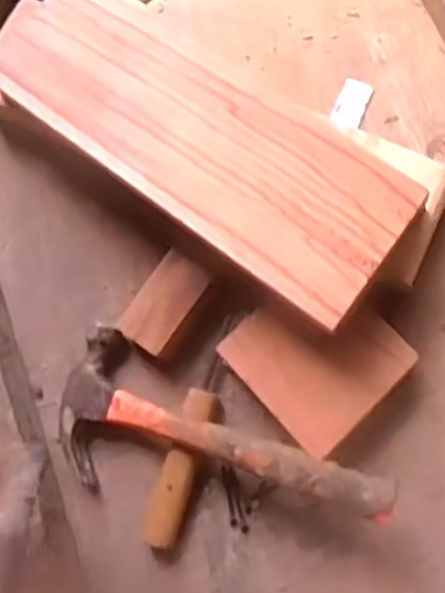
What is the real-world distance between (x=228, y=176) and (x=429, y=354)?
9.31 inches

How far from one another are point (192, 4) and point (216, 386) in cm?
38.1

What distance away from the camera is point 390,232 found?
56.2cm

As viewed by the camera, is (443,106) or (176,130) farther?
(443,106)

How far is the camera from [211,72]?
0.612 metres

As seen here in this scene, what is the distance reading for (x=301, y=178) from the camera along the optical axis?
1.908 feet

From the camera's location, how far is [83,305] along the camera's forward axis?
0.710 m

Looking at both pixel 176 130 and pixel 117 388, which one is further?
pixel 117 388

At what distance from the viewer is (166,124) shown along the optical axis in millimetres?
604

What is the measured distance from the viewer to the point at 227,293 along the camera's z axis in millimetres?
661

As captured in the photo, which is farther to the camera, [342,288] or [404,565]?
[404,565]

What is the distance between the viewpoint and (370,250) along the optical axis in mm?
565

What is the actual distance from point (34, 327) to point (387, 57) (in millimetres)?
424

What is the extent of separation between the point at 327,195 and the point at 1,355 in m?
0.316

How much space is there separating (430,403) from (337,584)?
0.162 metres

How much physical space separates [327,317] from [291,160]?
129 mm

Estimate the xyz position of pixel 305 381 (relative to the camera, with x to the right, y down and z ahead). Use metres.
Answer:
(0.070, 0.067, 0.617)

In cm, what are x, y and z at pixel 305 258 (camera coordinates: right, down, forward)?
(6.5, -3.1, 57.1)

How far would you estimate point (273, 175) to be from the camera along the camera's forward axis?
58.6 centimetres

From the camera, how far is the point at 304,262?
57.0 cm

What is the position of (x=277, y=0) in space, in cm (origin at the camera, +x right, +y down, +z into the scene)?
(5.5, -30.2, 71.3)
